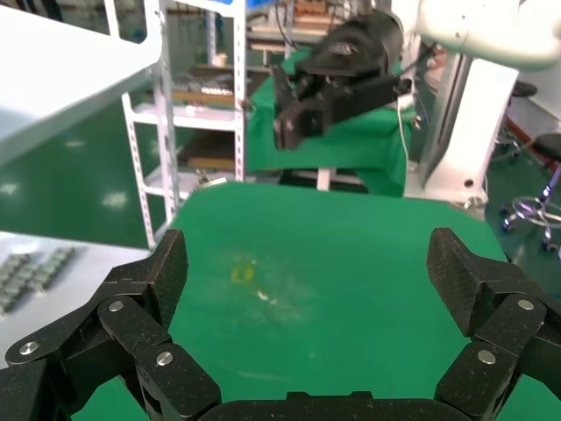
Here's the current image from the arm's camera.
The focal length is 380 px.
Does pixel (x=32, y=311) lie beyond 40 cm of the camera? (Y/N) Y
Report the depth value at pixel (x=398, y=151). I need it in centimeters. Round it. I'd estimate 131 cm.
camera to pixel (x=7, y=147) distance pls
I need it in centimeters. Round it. That's 35 cm.
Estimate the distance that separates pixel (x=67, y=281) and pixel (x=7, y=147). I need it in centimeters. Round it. Best guess: 41 cm.
